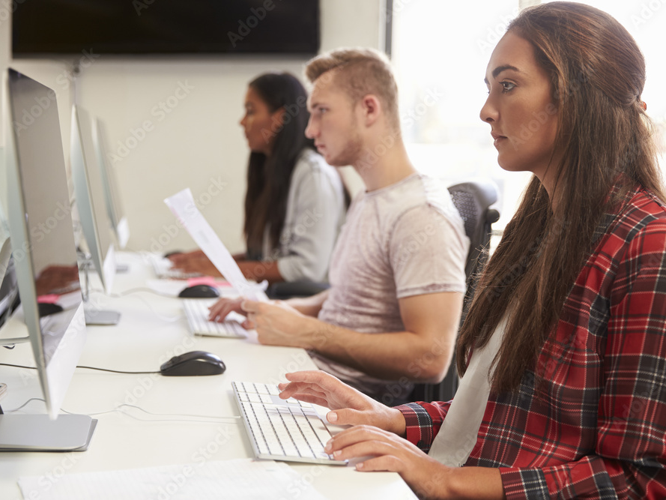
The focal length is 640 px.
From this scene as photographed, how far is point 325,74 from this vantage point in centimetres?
175

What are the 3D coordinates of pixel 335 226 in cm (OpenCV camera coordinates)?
(1, -9, 247)

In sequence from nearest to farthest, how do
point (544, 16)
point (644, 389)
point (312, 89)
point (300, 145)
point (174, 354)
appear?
point (644, 389) → point (544, 16) → point (174, 354) → point (312, 89) → point (300, 145)

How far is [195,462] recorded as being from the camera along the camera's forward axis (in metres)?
0.84

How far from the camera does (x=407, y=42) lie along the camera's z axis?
3501mm

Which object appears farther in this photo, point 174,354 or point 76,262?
point 174,354

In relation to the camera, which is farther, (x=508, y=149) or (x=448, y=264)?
(x=448, y=264)

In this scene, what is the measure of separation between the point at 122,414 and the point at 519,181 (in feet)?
8.64

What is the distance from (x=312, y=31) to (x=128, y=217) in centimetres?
146

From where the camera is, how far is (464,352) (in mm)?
1077

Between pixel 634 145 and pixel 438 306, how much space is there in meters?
0.60

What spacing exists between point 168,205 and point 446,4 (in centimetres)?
256

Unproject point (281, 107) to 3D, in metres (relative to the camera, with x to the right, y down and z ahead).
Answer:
(-0.21, -0.58, 2.63)

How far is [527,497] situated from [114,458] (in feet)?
1.74

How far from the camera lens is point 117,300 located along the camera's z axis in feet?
6.30

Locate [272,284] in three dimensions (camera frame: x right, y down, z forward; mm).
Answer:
(-221, 125, 2340)

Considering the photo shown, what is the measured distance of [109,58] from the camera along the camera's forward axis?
11.6 feet

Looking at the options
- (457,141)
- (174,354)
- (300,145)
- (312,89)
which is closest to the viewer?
(174,354)

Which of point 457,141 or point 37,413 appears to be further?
point 457,141

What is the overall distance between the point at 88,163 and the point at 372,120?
2.32ft

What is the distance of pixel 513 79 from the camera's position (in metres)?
0.92

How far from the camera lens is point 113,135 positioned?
360cm

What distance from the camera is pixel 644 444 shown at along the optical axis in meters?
0.72
